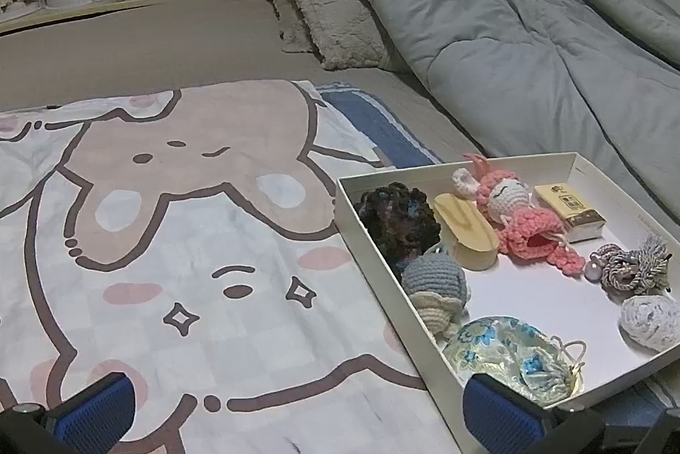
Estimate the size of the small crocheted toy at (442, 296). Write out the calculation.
True size: about 6.1 cm
Opposite edges: (418, 256), (459, 324)
Size in the image = sqrt((459 - 418)^2 + (324 - 256)^2) = 79 px
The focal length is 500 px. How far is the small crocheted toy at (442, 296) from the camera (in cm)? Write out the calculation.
Depth = focal length * true size / size in the image = 500 * 6.1 / 79 = 38.6 cm
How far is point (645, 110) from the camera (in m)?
0.47
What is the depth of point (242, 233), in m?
0.46
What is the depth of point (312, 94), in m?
0.67
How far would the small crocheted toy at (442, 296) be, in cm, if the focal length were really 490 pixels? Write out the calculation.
Depth = focal length * true size / size in the image = 490 * 6.1 / 79 = 37.8 cm
